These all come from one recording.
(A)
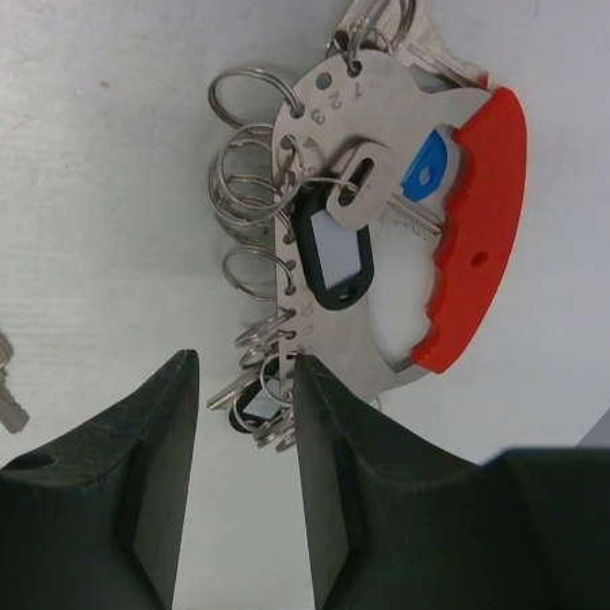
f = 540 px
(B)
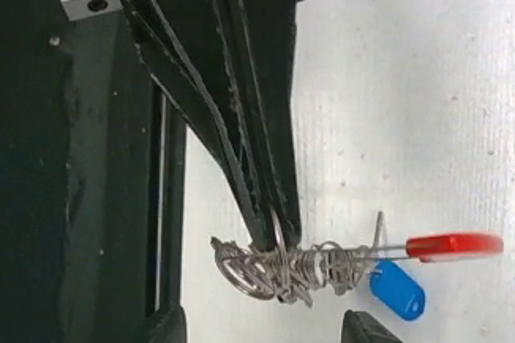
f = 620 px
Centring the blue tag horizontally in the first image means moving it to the left.
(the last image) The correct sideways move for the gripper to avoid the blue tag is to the left.
